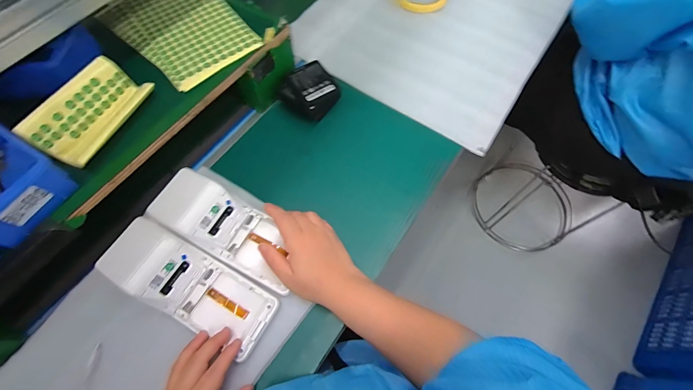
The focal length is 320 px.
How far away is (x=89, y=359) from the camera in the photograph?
1.210 feet

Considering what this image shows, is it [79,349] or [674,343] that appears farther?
[674,343]

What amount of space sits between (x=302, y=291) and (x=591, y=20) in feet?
2.091

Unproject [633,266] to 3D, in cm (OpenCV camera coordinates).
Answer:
(98.9, 24.5, 109.2)

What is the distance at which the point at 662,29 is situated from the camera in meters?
0.447

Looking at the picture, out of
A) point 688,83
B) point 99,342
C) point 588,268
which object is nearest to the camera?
point 99,342

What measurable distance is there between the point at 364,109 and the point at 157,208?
337 millimetres

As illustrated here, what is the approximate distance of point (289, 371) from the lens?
1.212 feet

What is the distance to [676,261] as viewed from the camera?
1.134 metres

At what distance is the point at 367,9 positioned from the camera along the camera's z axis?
2.030 ft

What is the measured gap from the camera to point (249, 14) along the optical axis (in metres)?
0.439

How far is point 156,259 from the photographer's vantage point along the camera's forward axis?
1.200 ft

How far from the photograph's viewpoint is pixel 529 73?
1.778ft

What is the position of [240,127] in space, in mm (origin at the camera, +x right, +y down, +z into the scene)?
(-173, -110, 517)

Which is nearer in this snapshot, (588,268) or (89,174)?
(89,174)

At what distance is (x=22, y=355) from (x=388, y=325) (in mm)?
434

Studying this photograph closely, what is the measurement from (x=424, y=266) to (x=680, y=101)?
29.86 inches

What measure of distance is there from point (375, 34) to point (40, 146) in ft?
1.757

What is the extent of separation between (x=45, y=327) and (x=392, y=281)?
861 mm

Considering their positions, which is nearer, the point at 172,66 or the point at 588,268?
the point at 172,66

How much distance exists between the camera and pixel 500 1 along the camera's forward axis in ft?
2.047

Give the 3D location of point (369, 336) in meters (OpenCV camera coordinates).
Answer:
(0.026, 0.158, 0.353)

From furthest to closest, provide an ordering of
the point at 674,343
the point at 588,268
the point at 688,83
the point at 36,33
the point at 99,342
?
the point at 588,268
the point at 674,343
the point at 688,83
the point at 99,342
the point at 36,33
